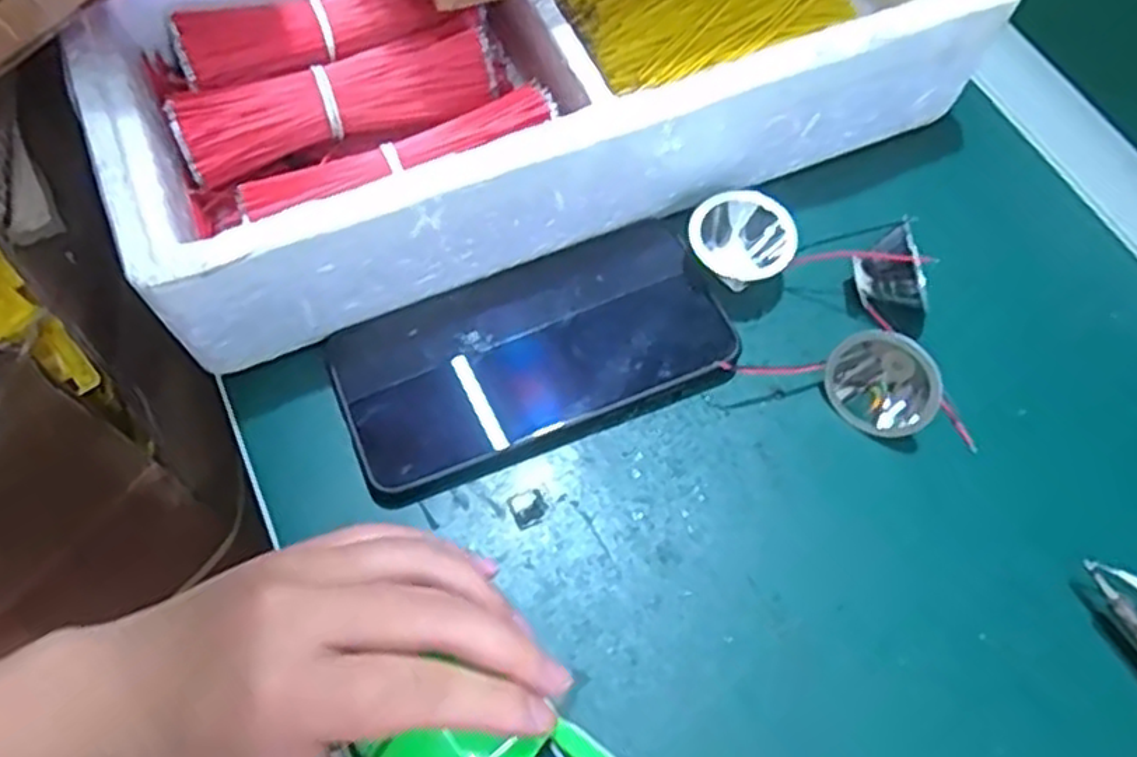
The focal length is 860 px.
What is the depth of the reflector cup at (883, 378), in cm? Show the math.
Edges: (822, 383), (943, 383)
Physical size parallel to the image plane ≈ 4.9 cm
Size in the image = 943 − 822 = 121 px
Depth = focal length × physical size ÷ size in the image = 860 × 4.9 ÷ 121 = 34.8 cm
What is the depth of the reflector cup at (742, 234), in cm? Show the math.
Edges: (687, 239), (798, 239)
Physical size parallel to the image plane ≈ 4.9 cm
Size in the image = 798 − 687 = 111 px
Depth = focal length × physical size ÷ size in the image = 860 × 4.9 ÷ 111 = 38.0 cm
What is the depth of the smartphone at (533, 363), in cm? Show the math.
Edges: (350, 440), (718, 303)
Physical size parallel to the image plane ≈ 16.9 cm
Size in the image = √((718 − 350)² + (440 − 303)²) = 393 px
Depth = focal length × physical size ÷ size in the image = 860 × 16.9 ÷ 393 = 37.0 cm
